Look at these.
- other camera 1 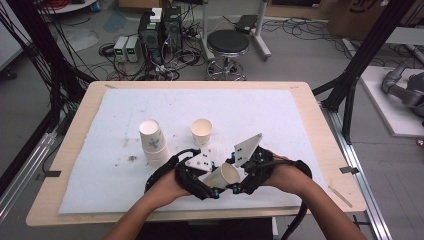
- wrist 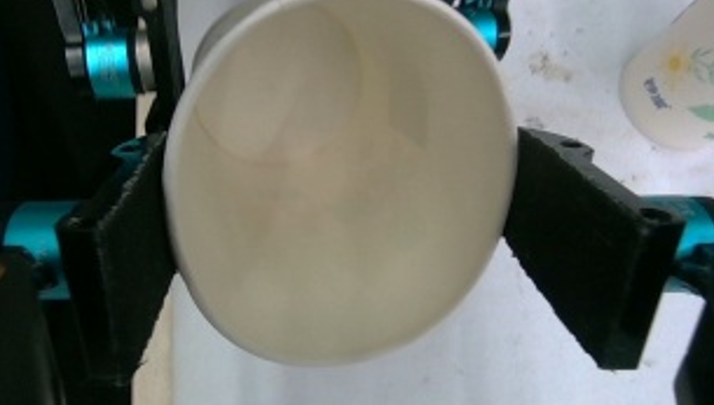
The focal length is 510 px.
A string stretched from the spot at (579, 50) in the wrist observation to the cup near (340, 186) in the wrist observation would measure 7.2 inches.
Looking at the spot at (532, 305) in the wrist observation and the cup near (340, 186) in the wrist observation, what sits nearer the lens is the cup near (340, 186) in the wrist observation.
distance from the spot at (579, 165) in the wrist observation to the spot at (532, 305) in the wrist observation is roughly 5.7 inches
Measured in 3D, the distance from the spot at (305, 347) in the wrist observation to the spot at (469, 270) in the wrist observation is 1.5 inches.
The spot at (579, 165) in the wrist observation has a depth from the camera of 3.5 inches.
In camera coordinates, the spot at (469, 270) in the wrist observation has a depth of 4.3 inches.
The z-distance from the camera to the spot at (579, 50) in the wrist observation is 10.2 inches.
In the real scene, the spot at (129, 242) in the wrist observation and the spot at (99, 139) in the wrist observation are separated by 10.3 inches, point to point.
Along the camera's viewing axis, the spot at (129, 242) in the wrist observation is 2.9 inches out.
